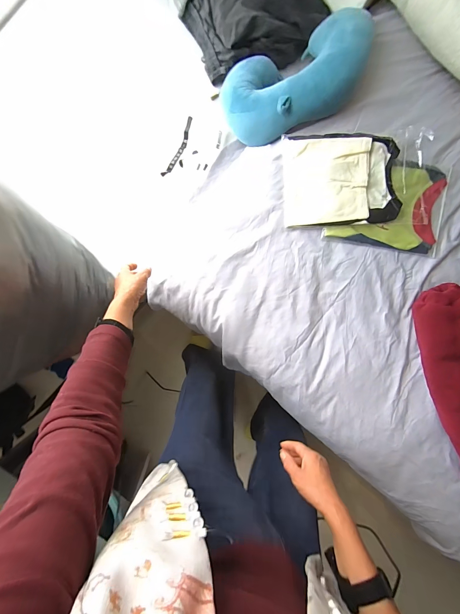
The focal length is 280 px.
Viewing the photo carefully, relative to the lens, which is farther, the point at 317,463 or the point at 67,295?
the point at 67,295

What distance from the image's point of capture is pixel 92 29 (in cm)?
73.1

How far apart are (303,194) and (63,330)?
62.7 cm

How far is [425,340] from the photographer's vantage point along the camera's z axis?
0.675 m

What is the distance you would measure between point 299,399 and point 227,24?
935mm

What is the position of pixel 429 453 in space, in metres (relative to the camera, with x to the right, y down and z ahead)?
(0.530, 0.388, 0.739)

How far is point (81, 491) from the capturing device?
0.235m

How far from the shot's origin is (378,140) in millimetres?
637

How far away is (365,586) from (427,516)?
61.6cm

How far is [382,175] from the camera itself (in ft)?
2.126

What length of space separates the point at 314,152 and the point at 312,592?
2.418 ft

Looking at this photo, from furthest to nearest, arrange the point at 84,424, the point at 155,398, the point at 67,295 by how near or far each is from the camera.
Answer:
the point at 155,398
the point at 67,295
the point at 84,424

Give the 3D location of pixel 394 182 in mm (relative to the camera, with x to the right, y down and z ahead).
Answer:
(386, -293, 654)

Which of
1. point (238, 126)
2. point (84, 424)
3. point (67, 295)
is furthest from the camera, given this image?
point (238, 126)

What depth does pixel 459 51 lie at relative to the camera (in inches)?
22.68

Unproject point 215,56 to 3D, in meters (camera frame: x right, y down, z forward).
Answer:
(-0.039, -0.649, 0.722)

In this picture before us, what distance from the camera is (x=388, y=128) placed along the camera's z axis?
658 millimetres

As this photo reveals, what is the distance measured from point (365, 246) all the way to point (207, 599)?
0.693 m

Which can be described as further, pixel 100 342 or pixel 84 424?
pixel 100 342

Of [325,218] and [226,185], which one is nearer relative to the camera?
[325,218]

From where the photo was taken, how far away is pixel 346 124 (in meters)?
0.649

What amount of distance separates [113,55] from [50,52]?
0.156 m

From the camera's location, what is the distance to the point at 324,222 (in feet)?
2.130
